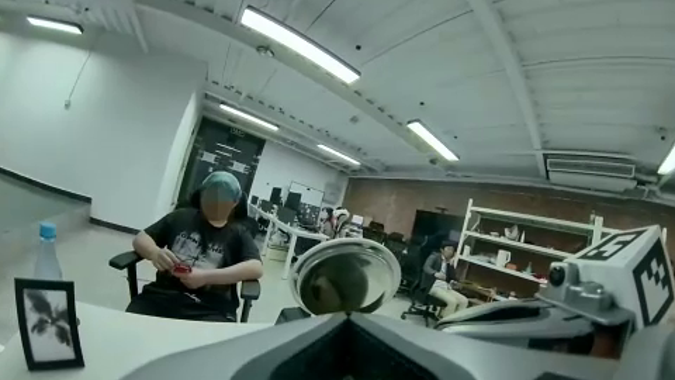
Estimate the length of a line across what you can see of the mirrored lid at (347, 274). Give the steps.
Real size ≈ 12.8 cm
Endpoints: (291, 278), (400, 271)
Apparent size = √((400 − 291)² + (278 − 271)²) = 109 px
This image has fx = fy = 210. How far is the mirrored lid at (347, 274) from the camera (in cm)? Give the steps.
Depth = focal length × real size / apparent size = 210 × 12.8 / 109 = 24.7 cm
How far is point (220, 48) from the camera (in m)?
2.27
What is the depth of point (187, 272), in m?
0.74
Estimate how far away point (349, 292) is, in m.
0.25
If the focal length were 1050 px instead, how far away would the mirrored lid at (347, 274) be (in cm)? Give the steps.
Depth = focal length × real size / apparent size = 1050 × 12.8 / 109 = 123.3 cm
